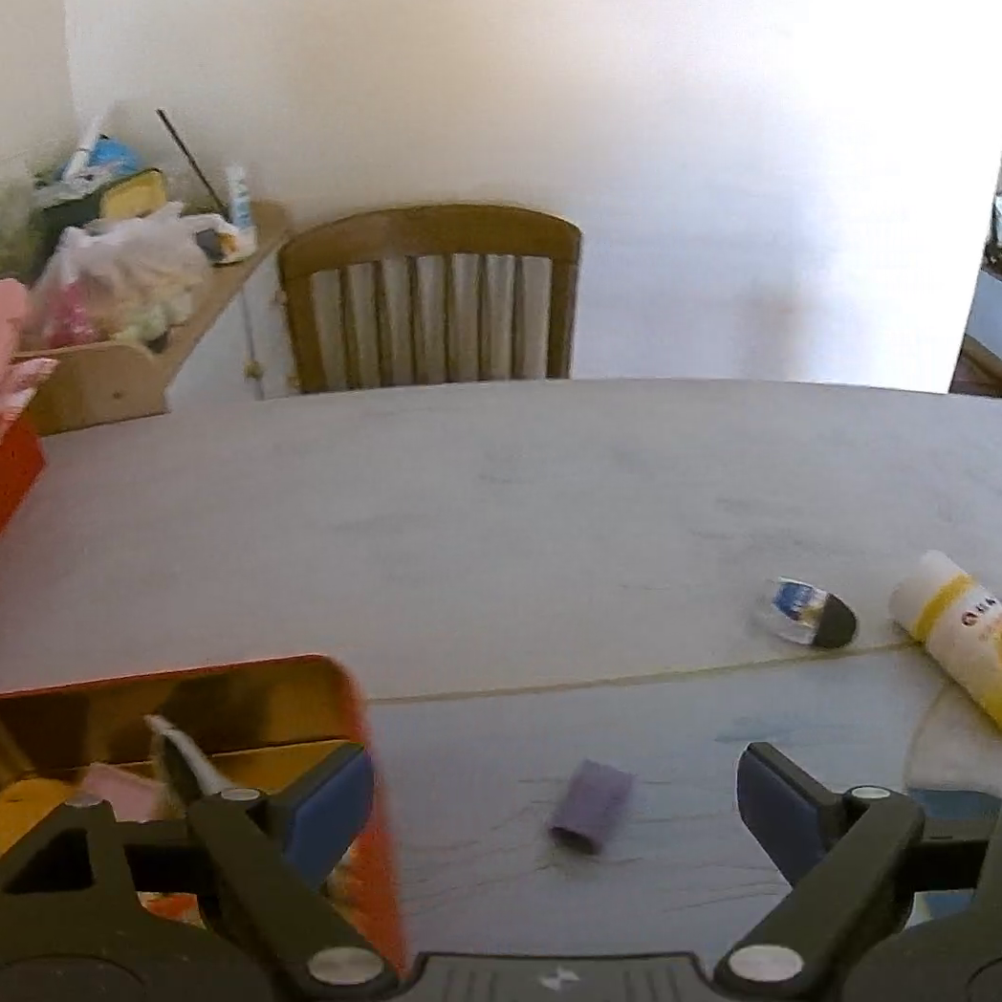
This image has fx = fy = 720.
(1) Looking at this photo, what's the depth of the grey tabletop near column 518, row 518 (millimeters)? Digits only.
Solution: 419
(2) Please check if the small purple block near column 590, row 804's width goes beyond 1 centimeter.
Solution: yes
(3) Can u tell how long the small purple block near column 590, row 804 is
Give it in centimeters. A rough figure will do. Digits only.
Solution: 4
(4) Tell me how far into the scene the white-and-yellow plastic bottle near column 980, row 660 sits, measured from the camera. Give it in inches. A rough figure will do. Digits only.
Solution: 12
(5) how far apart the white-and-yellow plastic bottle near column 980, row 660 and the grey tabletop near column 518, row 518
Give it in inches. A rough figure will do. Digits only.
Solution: 10
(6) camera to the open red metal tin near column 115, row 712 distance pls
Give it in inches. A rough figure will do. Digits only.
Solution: 10
